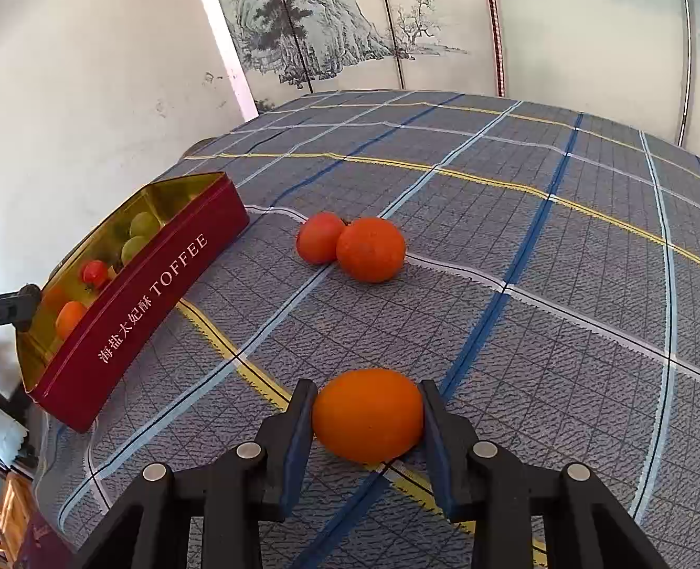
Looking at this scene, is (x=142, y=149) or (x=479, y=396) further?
(x=142, y=149)

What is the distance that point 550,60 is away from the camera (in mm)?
523

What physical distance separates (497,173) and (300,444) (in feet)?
0.85

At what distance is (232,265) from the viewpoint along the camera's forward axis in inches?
9.12

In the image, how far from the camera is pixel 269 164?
0.38m

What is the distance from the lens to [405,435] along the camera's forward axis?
0.309 ft

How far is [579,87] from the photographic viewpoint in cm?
52.0

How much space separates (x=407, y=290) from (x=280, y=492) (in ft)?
0.42

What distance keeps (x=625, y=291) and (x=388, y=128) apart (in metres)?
0.33

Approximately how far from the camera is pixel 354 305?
175mm

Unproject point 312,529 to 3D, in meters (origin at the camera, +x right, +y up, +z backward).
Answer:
(-0.015, -0.091, -0.095)

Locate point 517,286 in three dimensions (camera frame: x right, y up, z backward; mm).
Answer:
(90, 0, -158)

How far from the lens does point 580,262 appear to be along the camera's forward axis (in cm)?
15.9

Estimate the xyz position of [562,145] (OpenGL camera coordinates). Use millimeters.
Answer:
(228, 157, -274)

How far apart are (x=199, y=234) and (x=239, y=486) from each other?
20.9 cm

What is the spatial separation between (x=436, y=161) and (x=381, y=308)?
0.593 ft

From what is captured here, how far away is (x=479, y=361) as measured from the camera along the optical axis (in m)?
0.13

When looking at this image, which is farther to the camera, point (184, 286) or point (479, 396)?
point (184, 286)

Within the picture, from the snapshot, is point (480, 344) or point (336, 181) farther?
point (336, 181)

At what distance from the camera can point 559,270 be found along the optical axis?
159 mm

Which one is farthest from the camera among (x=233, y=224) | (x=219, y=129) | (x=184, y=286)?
(x=219, y=129)

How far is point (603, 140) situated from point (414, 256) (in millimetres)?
326

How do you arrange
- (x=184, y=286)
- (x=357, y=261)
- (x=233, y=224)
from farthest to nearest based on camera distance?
(x=233, y=224)
(x=184, y=286)
(x=357, y=261)
